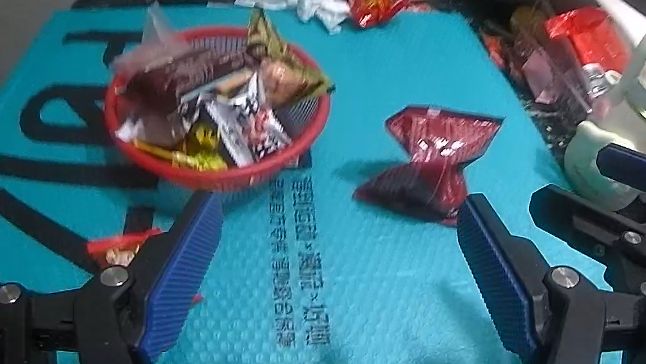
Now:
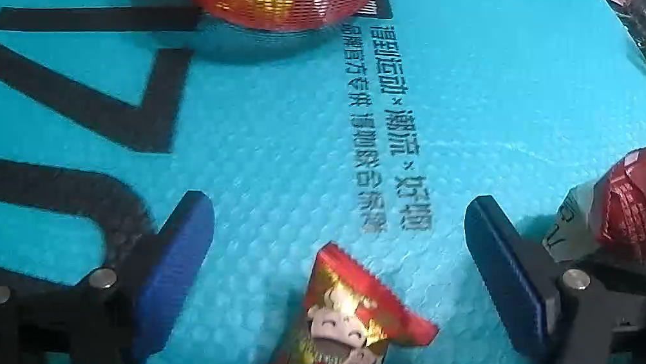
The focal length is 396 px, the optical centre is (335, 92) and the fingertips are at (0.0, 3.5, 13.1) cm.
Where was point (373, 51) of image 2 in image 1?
[292, 203]
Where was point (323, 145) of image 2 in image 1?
[249, 284]
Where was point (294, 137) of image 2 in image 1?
[229, 279]
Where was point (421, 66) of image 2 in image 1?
[332, 210]
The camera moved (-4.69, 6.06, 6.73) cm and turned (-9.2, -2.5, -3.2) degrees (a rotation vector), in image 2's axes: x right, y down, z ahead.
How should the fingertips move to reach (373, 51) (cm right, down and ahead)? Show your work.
In image 1: (292, 203)
Lens distortion: small
Without the rotation = (292, 203) rotated by (9.2, 2.5, 3.2) degrees = (306, 135)
Disparity in y = 135 − 51 = 84 px
Pixels from centre = 135 − 92 = 43 px
Depth = (focal length × move down − pixels from centre × move ahead) / disparity = (396 × 6.06 − 43 × 6.73) / 84 = (2399.76 − 289.39) / 84 = 2110.37 / 84 = 25.1 cm
Right of the camera = (x − centre x) × depth / focal length = (373 − 335) × 25.1 / 396 = 2.4 cm
Down from the camera = (y − centre y) × depth / focal length = (51 − 92) × 25.1 / 396 = -2.6 cm
Offset = (right, down, depth) − fingertips = (2.4, -2.6, 25.1) − (0.0, 3.5, 13.1) = (2.4, -6.1, 12.0) cm
Between the fingers? no
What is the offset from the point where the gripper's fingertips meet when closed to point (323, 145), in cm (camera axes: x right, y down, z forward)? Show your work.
In image 1: (249, 284)
Lens distortion: too large to triangulate
Depth by eye ≈ 19.5 cm
Right of the camera = (x − centre x) × depth / focal length = (323 − 335) × 19.5 / 396 = -0.6 cm
Down from the camera = (y − centre y) × depth / focal length = (145 − 92) × 19.5 / 396 = 2.6 cm
Offset = (right, down, depth) − fingertips = (-0.6, 2.6, 19.5) − (0.0, 3.5, 13.1) = (-0.6, -0.9, 6.4) cm
Between the fingers? no
